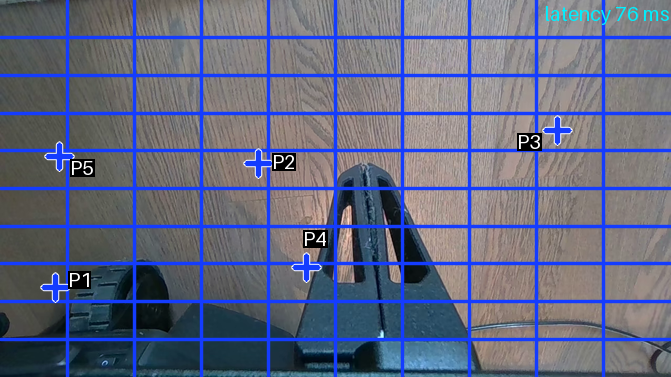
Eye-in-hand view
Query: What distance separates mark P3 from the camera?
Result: 43.3 centimetres
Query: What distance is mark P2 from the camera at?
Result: 45.8 centimetres
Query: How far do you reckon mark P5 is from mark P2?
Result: 27.4 centimetres
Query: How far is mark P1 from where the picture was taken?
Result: 55.1 centimetres
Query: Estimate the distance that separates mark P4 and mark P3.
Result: 39.8 centimetres
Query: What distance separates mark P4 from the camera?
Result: 52.6 centimetres
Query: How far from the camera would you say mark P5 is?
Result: 45.8 centimetres
